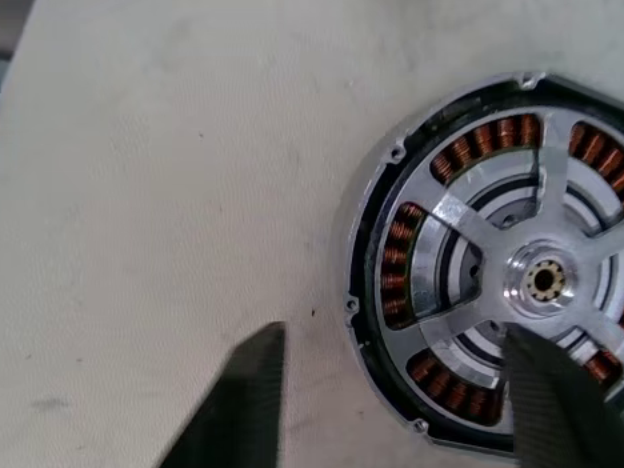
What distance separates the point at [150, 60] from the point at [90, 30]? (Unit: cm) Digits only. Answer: 1.7
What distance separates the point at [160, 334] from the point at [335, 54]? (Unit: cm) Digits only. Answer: 9.2
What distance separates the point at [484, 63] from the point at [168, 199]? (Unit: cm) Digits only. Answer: 9.8
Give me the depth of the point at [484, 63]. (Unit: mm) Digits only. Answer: 154
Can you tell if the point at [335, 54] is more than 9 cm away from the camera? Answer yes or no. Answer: Yes.
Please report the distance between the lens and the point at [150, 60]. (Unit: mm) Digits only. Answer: 146
